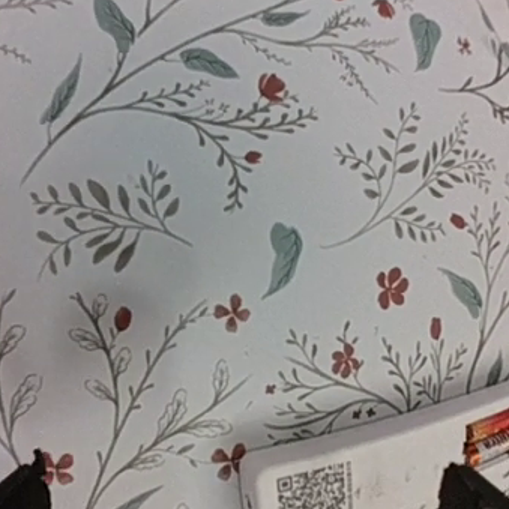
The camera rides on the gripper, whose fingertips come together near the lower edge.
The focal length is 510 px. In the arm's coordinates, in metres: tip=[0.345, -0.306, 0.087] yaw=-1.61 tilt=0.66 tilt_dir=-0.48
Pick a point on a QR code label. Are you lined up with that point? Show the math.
QR code label: at (316, 503)
Where the gripper would land if it went straight down: (172, 419)
Offset right in the image: about 0.046 m
Offset up in the image: about -0.031 m
Image right, in the arm's axes = (cos(yaw), sin(yaw)) = (cos(-1.61), sin(-1.61)) = (-0.039, -0.999)
Image up, in the arm's axes = (-sin(yaw), cos(yaw)) = (0.999, -0.039)
Move = offset right * image right + offset up * image up = 0.046 * (-0.039, -0.999) + (-0.031) * (0.999, -0.039) = (-0.033, -0.045) m
Target = tip + move = (0.345, -0.306) + (-0.033, -0.045) = (0.312, -0.351) m
Distance to move = sqrt((-0.033)^2 + (-0.045)^2) = 0.056 m
Lined up (within 0.02 m)? 0.056 >= 0.02, so no
